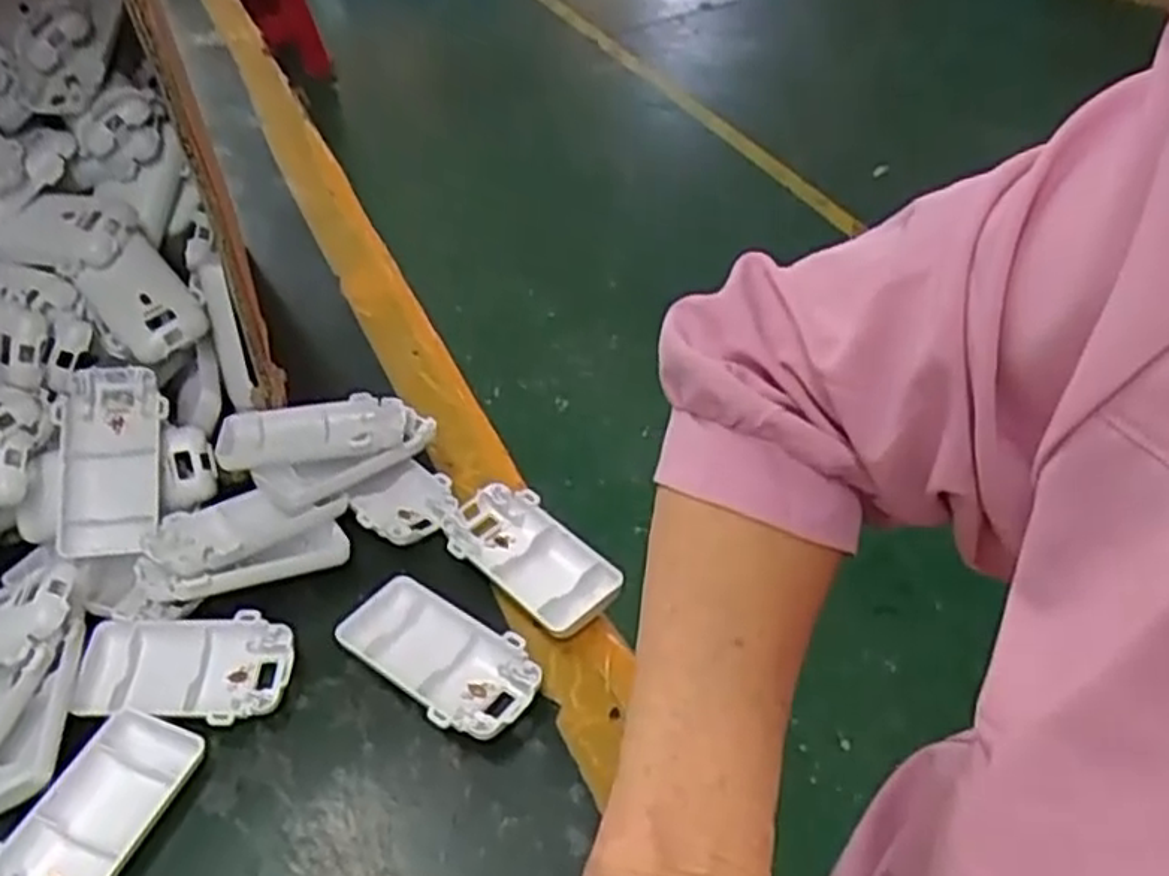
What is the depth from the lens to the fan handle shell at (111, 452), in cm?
47.8
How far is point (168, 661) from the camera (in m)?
0.426
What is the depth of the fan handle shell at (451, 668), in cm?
43.4
